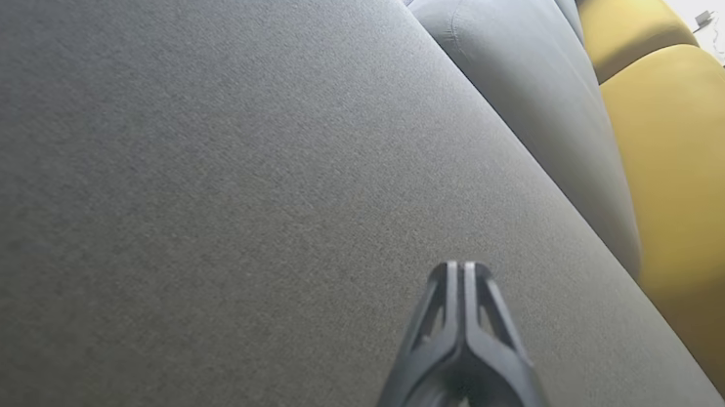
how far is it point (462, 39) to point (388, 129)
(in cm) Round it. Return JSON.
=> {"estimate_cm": 41}
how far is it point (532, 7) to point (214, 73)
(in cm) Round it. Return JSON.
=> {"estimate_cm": 96}
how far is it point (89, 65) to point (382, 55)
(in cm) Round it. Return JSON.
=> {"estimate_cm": 19}
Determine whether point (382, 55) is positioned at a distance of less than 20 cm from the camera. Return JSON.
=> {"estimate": false}
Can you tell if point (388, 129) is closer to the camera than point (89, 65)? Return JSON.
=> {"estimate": false}
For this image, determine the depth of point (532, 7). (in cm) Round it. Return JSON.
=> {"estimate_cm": 99}
